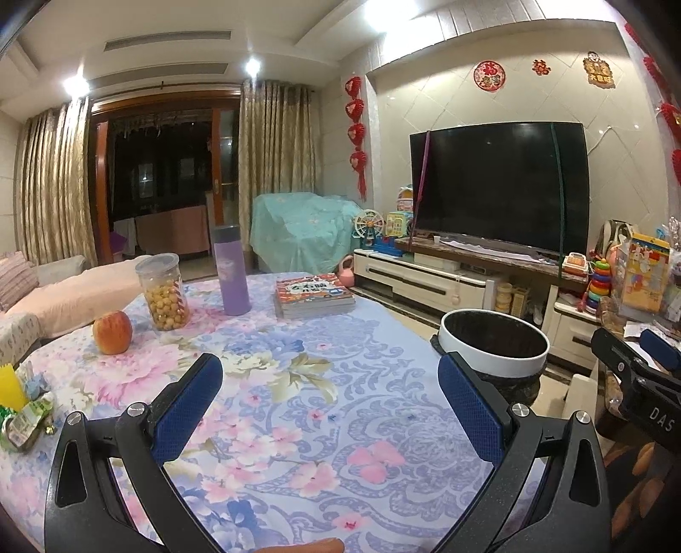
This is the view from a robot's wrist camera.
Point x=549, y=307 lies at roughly 0.928 meters from the camera.
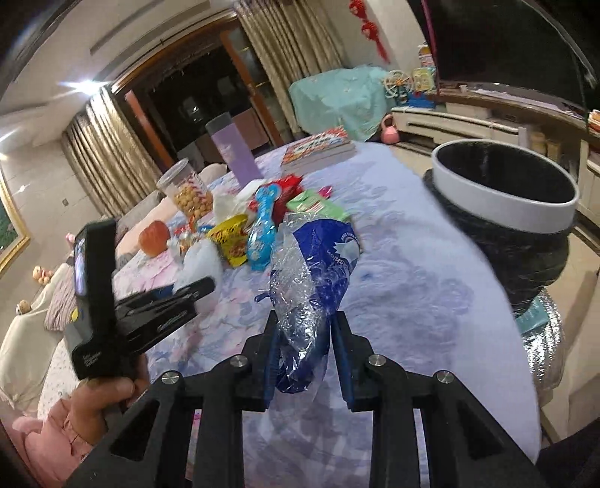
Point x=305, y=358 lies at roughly 0.094 meters from the camera.
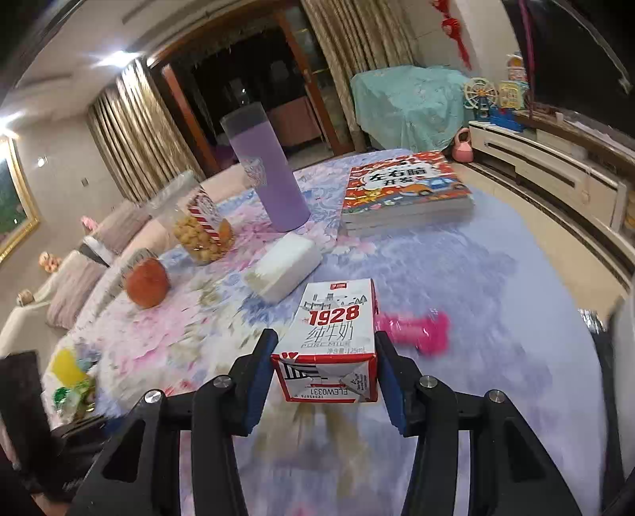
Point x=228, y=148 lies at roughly 2.990 meters from the camera.
